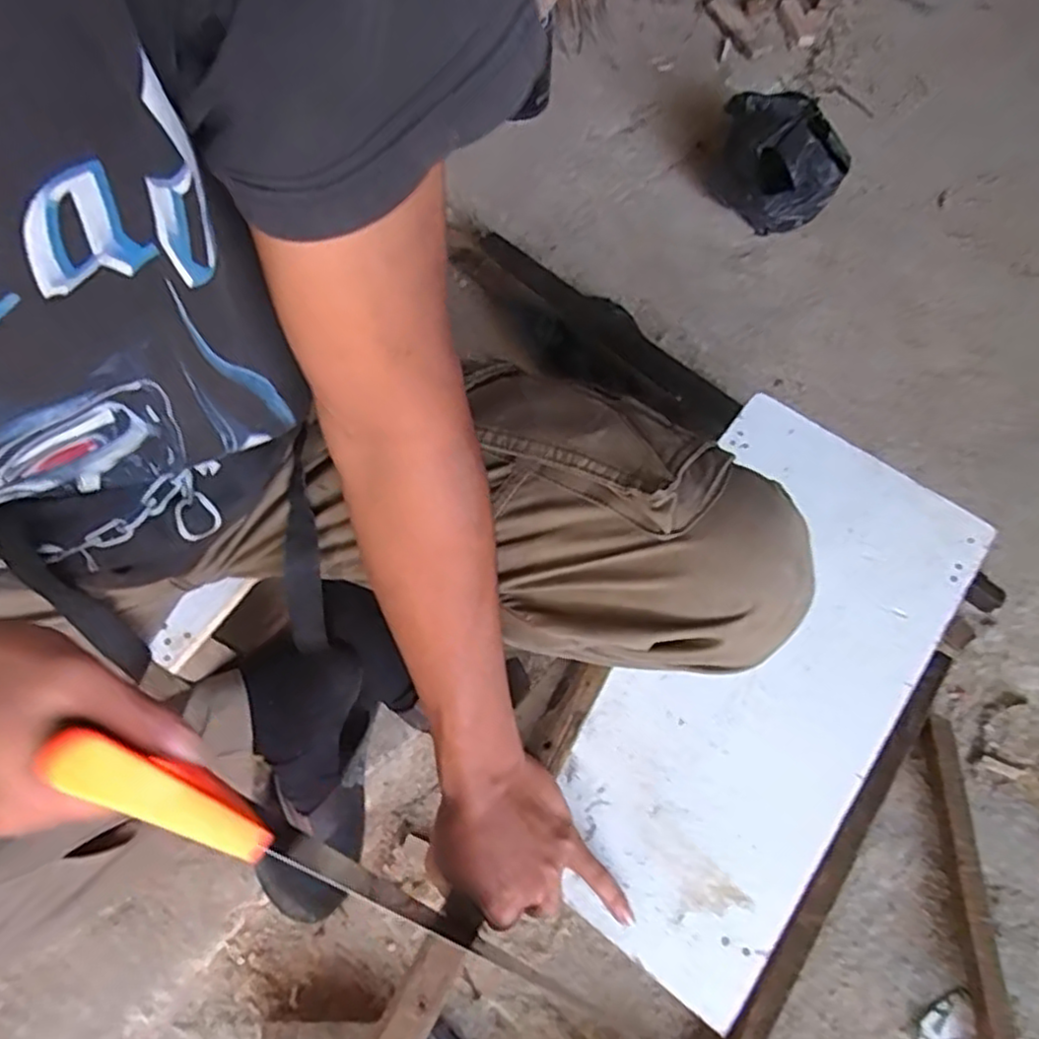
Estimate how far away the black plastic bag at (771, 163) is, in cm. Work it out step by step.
Edge pixels: (782, 91), (782, 233)
Physical size ~ 19.4 cm
Apparent size = 233 - 91 = 142 px
Focal length ~ 690 px
Depth = focal length * physical size / apparent size = 690 * 19.4 / 142 = 94.3 cm
